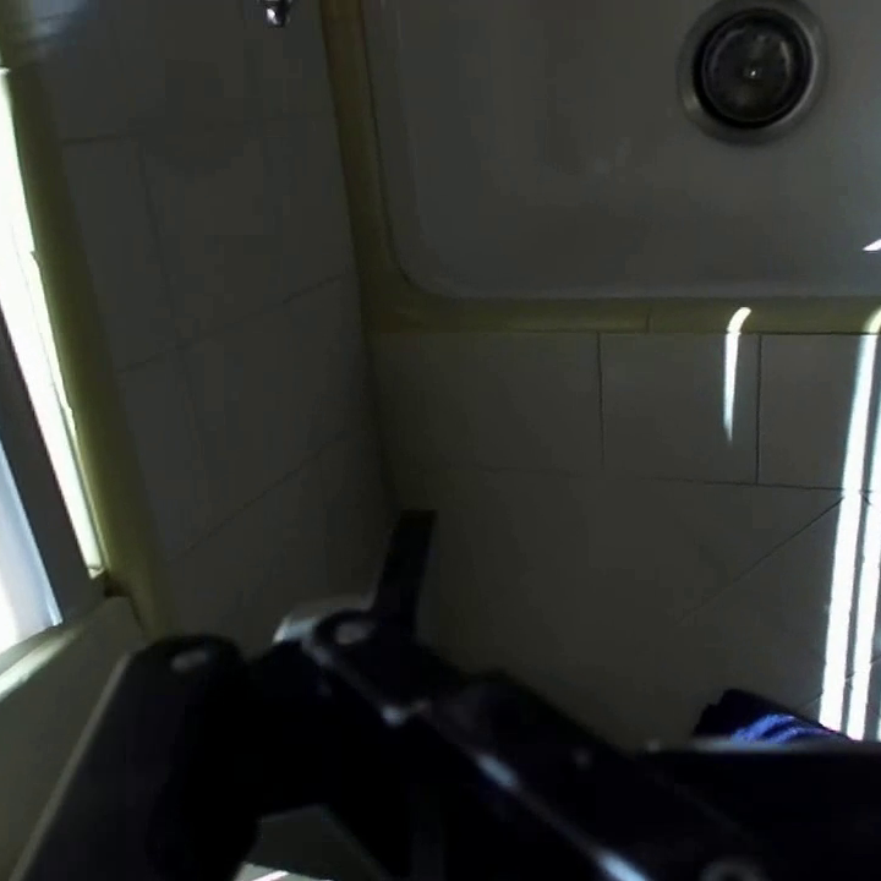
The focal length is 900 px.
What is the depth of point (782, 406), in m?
0.59
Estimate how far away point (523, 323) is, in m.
0.64
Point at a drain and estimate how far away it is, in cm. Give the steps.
Pixel: (750, 50)
Edge pixels: (679, 70), (817, 70)
Apparent size = 817 − 679 = 138 px
Actual size ≈ 10.3 cm
Distance from the camera = focal length × actual size / apparent size = 900 × 10.3 / 138 = 67.2 cm
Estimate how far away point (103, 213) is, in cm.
43.0
